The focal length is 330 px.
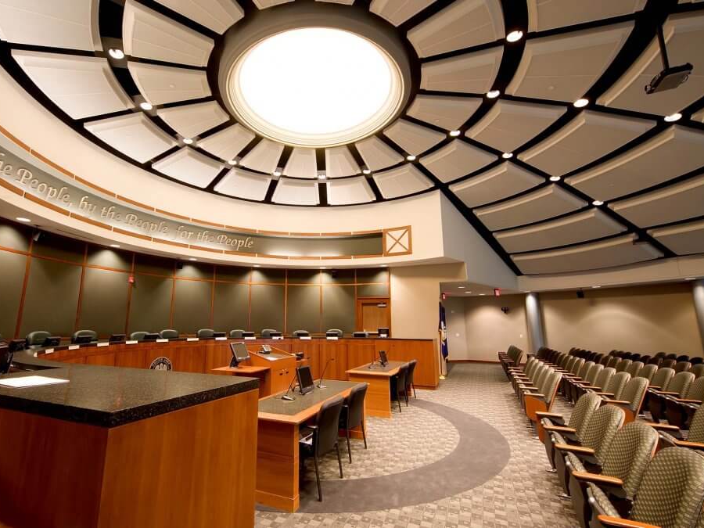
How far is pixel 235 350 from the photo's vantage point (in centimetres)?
592

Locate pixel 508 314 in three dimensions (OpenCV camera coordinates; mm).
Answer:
(6649, 2162, 14165)

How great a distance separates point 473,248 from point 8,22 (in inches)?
415

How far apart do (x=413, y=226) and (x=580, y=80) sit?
17.0 ft

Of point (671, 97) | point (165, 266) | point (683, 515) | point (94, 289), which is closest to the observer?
point (683, 515)

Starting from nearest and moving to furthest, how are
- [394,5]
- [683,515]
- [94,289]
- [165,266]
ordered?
1. [683,515]
2. [394,5]
3. [94,289]
4. [165,266]

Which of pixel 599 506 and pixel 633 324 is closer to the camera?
pixel 599 506

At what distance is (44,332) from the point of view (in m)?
5.97

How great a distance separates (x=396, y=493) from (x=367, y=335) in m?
5.99

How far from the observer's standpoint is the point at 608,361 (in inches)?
308

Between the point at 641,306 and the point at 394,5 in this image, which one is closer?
the point at 394,5

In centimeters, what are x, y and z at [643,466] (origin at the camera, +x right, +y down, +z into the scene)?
(189, 131, 217)

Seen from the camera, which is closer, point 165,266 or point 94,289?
point 94,289

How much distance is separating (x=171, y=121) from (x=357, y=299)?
22.8ft

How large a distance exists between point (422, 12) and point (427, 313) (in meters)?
7.44

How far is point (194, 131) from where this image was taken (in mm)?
6550

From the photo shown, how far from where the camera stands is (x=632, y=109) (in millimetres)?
5257

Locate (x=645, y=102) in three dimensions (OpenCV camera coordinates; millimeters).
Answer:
(4434, -2448, 5066)

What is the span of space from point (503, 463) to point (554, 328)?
11294mm

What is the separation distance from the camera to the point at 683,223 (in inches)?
320

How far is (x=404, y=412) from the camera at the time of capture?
20.2 ft

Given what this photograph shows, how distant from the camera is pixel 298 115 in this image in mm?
6846

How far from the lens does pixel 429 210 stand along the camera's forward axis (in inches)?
364
